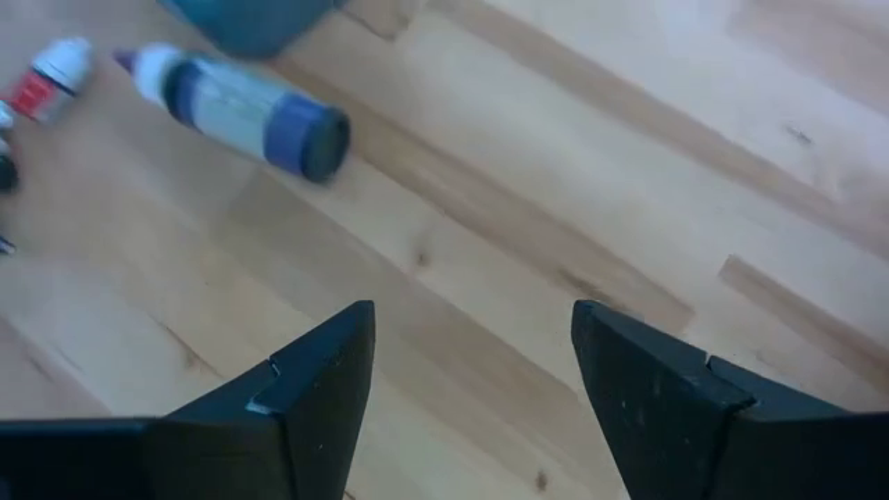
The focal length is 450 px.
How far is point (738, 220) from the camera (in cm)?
19.5
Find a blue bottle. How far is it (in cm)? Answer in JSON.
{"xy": [252, 27], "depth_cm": 21.6}
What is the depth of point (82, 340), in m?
0.22
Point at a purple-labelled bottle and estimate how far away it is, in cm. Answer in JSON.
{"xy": [245, 110], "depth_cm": 18.9}
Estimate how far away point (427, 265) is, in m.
0.21
